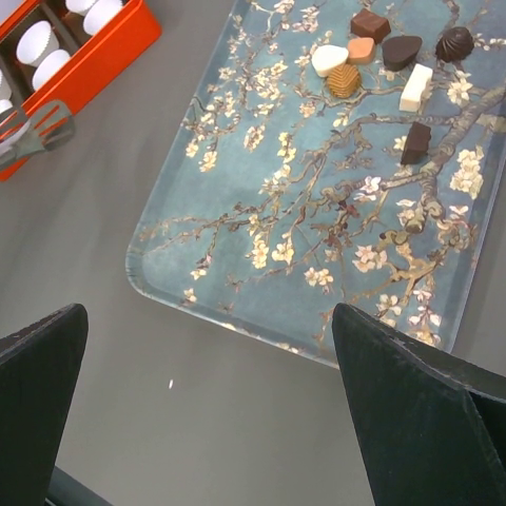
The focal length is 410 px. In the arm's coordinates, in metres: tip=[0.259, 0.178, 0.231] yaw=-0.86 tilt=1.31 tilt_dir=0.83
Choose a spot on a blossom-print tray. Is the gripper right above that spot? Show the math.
Blossom-print tray: pixel (286, 211)
Going straight down, the gripper lands at: (320, 381)
Gap right in the picture ≈ -0.015 m
Gap up in the picture ≈ 0.153 m
Picture right, in the arm's axes = (cos(yaw), sin(yaw)) = (cos(-0.86), sin(-0.86)) = (0.652, -0.758)
Picture up, in the arm's axes = (-sin(yaw), cos(yaw)) = (0.758, 0.652)
Move = gap right × picture right + gap up × picture up = -0.015 × (0.652, -0.758) + 0.153 × (0.758, 0.652) = (0.106, 0.111) m
Goal = tip + move = (0.259, 0.178) + (0.106, 0.111) = (0.365, 0.289) m
Length of the move = √(0.106² + 0.111²) = 0.153 m
Lined up (within 0.02 m)? 0.153 ≥ 0.02, so no
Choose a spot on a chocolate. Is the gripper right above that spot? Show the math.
Chocolate: pixel (401, 50)
Going straight down, the gripper lands at: (320, 381)
Gap right in the picture ≈ 0.109 m
Gap up in the picture ≈ 0.281 m
Picture right, in the arm's axes = (cos(yaw), sin(yaw)) = (cos(-0.86), sin(-0.86)) = (0.652, -0.758)
Picture up, in the arm's axes = (-sin(yaw), cos(yaw)) = (0.758, 0.652)
Move = gap right × picture right + gap up × picture up = 0.109 × (0.652, -0.758) + 0.281 × (0.758, 0.652) = (0.284, 0.101) m
Goal = tip + move = (0.259, 0.178) + (0.284, 0.101) = (0.543, 0.279) m
Length of the move = √(0.284² + 0.101²) = 0.301 m
Lined up (within 0.02 m)? 0.301 ≥ 0.02, so no
